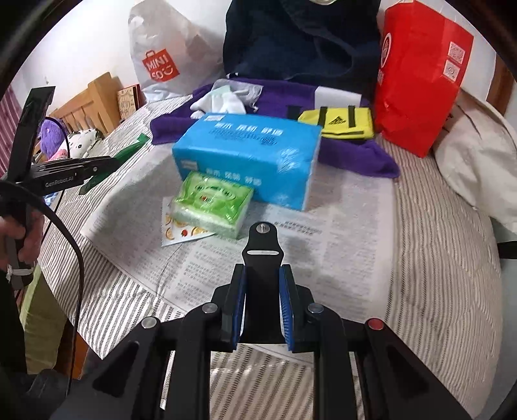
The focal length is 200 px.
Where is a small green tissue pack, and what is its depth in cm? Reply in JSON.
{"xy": [213, 204], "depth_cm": 18.2}
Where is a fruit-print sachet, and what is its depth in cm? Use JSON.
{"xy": [184, 233], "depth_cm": 19.8}
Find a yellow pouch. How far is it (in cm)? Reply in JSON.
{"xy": [339, 123], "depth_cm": 24.9}
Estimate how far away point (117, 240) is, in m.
0.195
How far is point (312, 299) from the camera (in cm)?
8.9
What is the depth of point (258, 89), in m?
0.365
